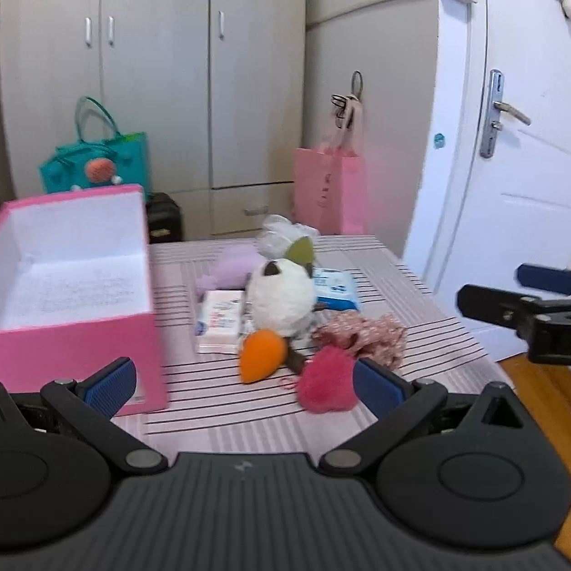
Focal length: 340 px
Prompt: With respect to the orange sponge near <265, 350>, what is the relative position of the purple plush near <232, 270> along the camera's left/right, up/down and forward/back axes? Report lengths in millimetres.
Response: left 32, up 76, forward 108

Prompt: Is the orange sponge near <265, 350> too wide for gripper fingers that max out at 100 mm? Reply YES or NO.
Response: NO

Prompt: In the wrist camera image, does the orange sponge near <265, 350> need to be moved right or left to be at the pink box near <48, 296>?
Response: left

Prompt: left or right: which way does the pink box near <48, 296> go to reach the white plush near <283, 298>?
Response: right

